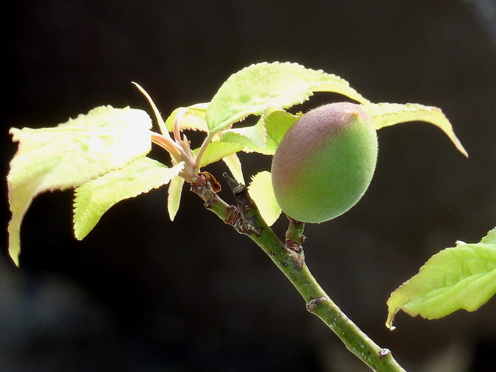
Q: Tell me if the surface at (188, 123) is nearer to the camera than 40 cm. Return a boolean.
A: True
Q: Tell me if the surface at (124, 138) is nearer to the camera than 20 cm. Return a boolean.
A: True
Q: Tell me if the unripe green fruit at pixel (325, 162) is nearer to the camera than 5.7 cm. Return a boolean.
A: False
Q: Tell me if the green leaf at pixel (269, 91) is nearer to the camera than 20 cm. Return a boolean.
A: True
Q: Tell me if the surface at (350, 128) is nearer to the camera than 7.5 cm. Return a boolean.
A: False
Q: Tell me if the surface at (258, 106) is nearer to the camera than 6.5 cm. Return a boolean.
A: False
